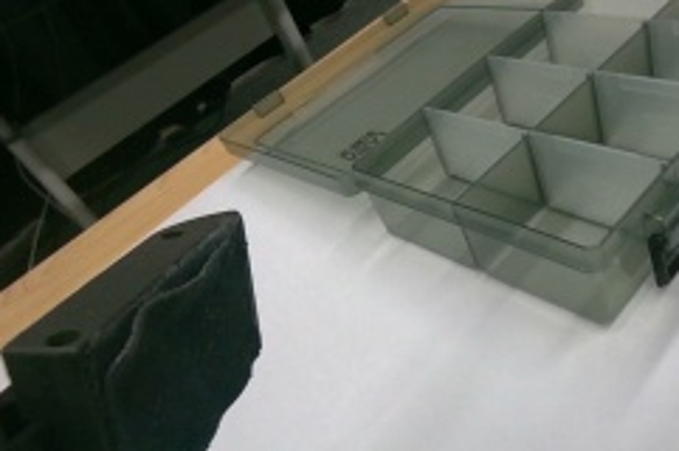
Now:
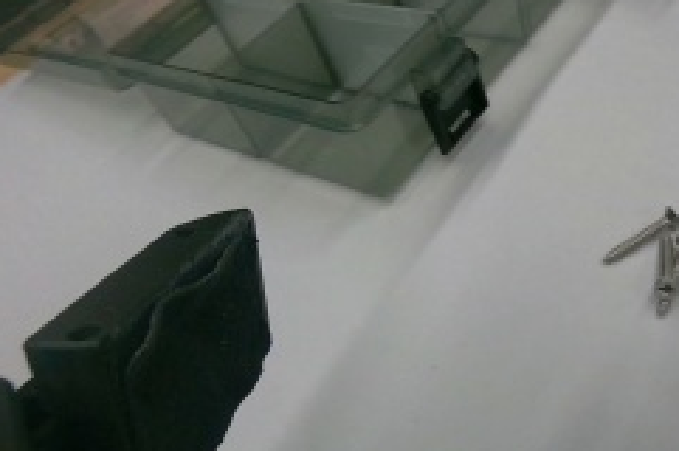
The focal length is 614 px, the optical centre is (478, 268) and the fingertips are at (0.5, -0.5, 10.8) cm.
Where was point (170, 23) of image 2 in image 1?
[396, 139]
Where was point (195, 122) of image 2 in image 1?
[408, 225]
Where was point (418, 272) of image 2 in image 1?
[643, 402]
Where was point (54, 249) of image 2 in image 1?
[289, 335]
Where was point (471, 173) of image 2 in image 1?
out of view
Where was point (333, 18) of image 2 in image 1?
[554, 150]
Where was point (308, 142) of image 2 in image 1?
[518, 258]
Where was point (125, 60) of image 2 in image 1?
[364, 175]
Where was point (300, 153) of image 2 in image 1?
[512, 268]
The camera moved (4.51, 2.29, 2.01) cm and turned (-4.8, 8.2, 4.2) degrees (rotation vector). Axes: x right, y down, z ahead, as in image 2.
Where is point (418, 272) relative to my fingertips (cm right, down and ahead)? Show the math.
In image 1: (643, 402)
Lens distortion: small
Corrected for the turn = (643, 402) rotated by (4.8, -8.2, -4.2) degrees = (557, 337)
Parallax in x = 557 - 418 = 139 px
Pixels from centre = 557 - 478 = 79 px
Depth = (focal length · move right - pixels from centre · move ahead) / parallax = (614 · 4.51 - 79 · 2.01) / 139 = (2769.14 - 158.79) / 139 = 2610.35 / 139 = 18.8 cm
Right of the camera = (x - centre x) · depth / focal length = (418 - 478) · 18.8 / 614 = -1.8 cm
Down from the camera = (y - centre y) · depth / focal length = (272 - 268) · 18.8 / 614 = 0.1 cm
From the fingertips = (right, down, depth) - fingertips = (-1.8, 0.1, 18.8) - (0.5, -0.5, 10.8) = (-2.3, 0.6, 8.0) cm
Would closing now pinch that exact spot? no
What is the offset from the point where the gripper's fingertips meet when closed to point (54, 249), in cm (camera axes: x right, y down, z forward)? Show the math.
In image 1: (289, 335)
Lens distortion: small
Corrected for the turn = (289, 335) rotated by (4.8, -8.2, -4.2) degrees = (193, 303)
Parallax in x = 193 - 54 = 139 px
Pixels from centre = 193 - 478 = -285 px
Depth = (focal length · move right - pixels from centre · move ahead) / parallax = (614 · 4.51 - (-285) · 2.01) / 139 = (2769.14 - (-572.85)) / 139 = 3341.99 / 139 = 24.0 cm
Right of the camera ≈ -16.8 cm
Down from the camera ≈ -0.7 cm
From the fingertips = (right, down, depth) - fingertips = (-16.8, -0.7, 24.0) - (0.5, -0.5, 10.8) = (-17.3, -0.2, 13.2) cm
Would closing now pinch that exact spot? no
